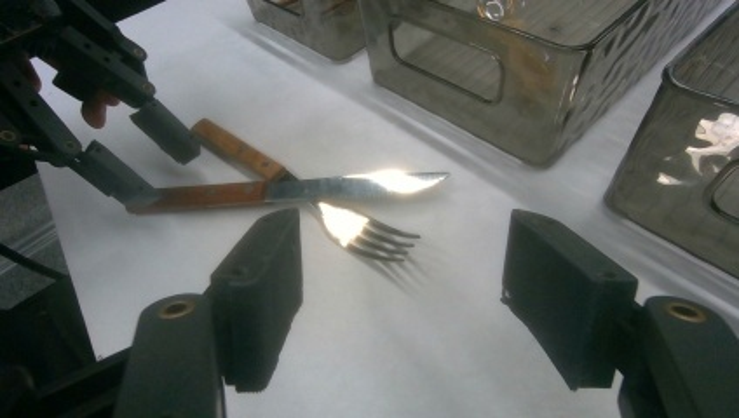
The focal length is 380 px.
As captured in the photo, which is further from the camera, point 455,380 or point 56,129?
point 56,129

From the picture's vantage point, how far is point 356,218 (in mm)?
217

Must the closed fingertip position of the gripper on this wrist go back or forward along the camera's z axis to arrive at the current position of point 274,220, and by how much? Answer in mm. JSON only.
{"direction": "back", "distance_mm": 20}

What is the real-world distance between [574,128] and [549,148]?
0.73 inches

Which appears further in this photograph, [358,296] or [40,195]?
[40,195]

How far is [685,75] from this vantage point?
159 millimetres

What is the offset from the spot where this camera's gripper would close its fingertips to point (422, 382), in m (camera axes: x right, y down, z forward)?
(0.014, 0.067, 0.049)

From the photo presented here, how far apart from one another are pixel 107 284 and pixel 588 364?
242 mm

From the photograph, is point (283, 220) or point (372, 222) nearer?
point (283, 220)

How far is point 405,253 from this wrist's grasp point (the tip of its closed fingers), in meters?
0.09

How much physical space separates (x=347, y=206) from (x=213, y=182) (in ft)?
0.32

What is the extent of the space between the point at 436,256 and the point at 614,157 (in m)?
0.12

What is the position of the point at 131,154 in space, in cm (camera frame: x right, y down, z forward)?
(-18.1, -4.2, 28.8)

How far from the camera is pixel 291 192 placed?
0.737 feet

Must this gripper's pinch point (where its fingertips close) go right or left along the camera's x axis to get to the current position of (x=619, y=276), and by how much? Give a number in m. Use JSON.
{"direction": "right", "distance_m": 0.037}

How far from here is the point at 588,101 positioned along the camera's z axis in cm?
19.6

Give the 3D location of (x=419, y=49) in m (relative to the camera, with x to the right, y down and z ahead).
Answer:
(0.041, -0.129, 0.306)

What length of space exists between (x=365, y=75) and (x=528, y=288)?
247 mm

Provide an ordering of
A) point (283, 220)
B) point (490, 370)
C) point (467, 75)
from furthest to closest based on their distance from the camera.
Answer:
point (467, 75), point (490, 370), point (283, 220)

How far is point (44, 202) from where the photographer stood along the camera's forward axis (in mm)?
1194

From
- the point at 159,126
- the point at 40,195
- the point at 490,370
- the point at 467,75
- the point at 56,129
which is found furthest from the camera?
the point at 40,195

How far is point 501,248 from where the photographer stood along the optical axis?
19.3 cm

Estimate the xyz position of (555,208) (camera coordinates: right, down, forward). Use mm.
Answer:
(99, 0, 201)

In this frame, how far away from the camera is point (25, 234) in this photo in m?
1.13

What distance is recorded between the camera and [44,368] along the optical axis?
24.1 centimetres

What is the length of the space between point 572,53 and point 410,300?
0.13 meters

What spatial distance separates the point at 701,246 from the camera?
166 millimetres
